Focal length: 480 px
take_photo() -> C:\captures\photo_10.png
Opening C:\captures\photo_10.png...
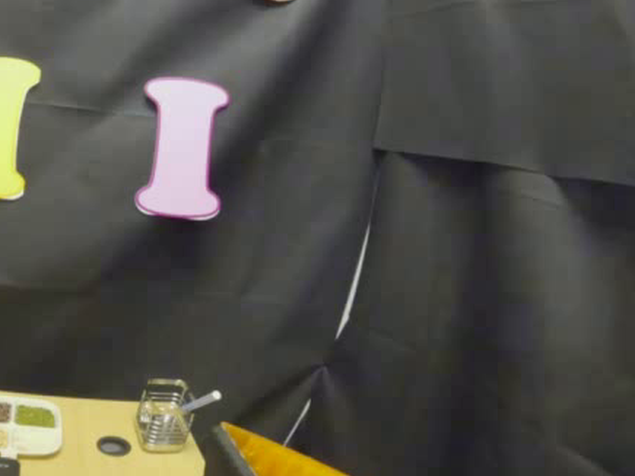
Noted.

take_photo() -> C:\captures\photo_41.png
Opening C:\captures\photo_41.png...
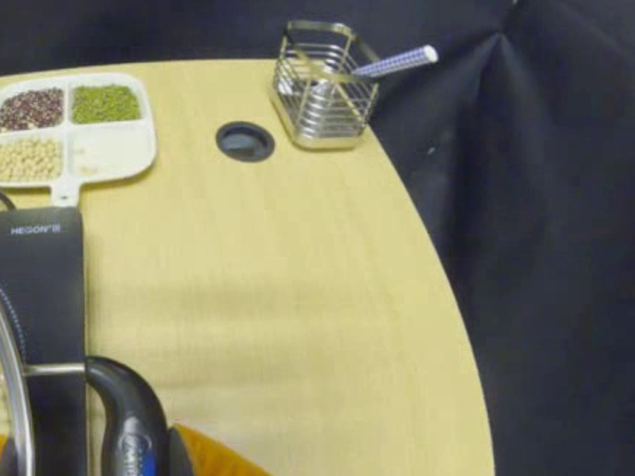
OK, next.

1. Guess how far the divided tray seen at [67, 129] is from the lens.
36.7 cm
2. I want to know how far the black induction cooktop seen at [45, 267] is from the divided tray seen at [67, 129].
18.9 cm
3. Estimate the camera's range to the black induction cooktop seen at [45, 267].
24.6 cm
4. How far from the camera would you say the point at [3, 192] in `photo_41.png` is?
32.0 cm
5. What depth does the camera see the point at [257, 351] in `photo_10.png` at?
97.1 cm
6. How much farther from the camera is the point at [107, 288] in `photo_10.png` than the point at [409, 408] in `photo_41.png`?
47.8 cm
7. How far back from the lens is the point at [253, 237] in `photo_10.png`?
93.4 cm
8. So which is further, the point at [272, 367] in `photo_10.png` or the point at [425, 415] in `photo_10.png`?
The point at [272, 367] in `photo_10.png`
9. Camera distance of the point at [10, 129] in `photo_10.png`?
67.1 cm
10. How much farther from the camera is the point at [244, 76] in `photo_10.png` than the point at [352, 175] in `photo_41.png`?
45.6 cm
